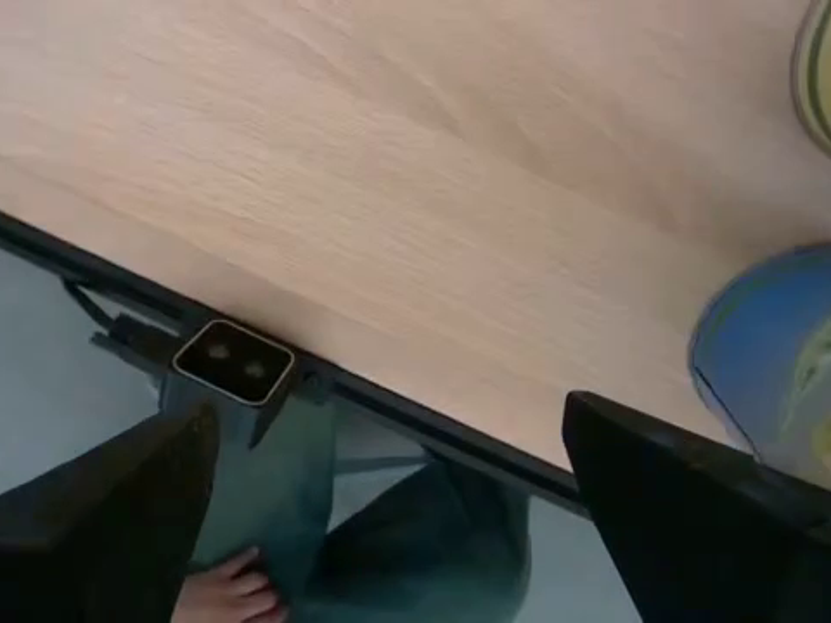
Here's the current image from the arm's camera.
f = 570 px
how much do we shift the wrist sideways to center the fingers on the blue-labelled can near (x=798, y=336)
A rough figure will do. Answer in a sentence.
The side offset from the fingertips to the blue-labelled can near (x=798, y=336) works out to 0.09 m to the right.
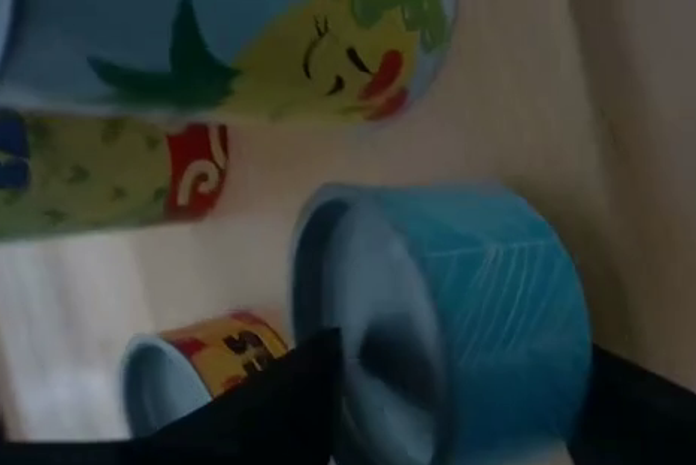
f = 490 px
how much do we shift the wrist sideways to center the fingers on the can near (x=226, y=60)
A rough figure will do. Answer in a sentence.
The side offset from the fingertips to the can near (x=226, y=60) works out to 0.04 m to the left.
